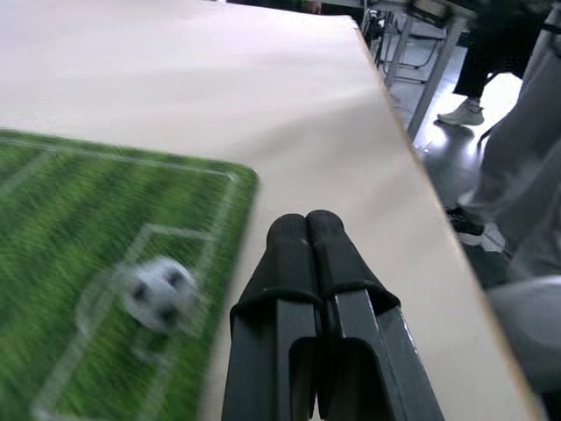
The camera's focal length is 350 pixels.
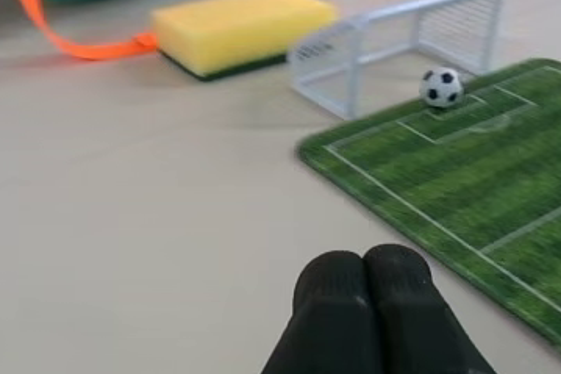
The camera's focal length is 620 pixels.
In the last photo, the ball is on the right.
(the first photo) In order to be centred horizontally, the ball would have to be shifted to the right.
